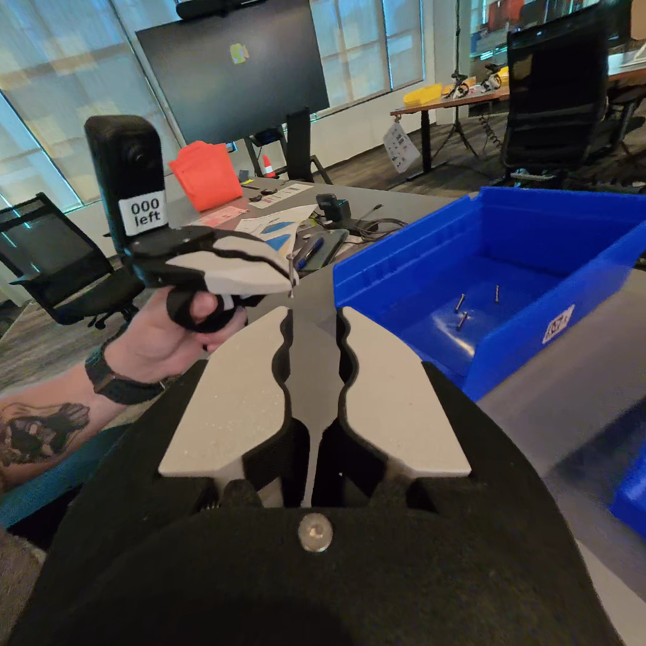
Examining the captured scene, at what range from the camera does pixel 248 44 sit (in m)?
2.890

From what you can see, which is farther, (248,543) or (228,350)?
(228,350)

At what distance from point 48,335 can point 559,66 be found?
418.6 cm

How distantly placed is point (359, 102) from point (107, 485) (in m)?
6.205

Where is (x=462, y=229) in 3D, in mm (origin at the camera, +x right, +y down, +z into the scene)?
(214, -143, 465)

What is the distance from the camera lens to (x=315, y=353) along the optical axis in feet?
1.356

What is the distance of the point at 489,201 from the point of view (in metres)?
0.453

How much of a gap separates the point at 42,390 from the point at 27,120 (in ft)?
16.485

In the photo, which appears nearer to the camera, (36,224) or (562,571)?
(562,571)

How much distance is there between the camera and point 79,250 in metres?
1.838

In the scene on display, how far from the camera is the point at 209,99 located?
2921mm

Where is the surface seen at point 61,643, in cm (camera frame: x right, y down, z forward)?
(-3.4, 4.2, 3.6)

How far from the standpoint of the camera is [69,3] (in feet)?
10.563

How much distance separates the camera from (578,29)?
1352 millimetres

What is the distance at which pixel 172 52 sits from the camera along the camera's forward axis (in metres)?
2.673

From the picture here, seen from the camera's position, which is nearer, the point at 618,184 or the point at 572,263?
the point at 572,263

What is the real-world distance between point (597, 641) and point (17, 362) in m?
3.572

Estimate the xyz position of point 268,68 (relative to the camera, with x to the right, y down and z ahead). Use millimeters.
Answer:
(-565, -2562, 3032)

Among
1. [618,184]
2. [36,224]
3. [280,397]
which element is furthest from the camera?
[618,184]

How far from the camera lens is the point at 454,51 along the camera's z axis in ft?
16.392

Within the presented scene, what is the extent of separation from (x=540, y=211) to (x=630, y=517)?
0.360 metres

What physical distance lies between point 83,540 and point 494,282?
489 millimetres

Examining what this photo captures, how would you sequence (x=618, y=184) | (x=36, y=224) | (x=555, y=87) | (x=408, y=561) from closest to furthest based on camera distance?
(x=408, y=561) < (x=555, y=87) < (x=36, y=224) < (x=618, y=184)
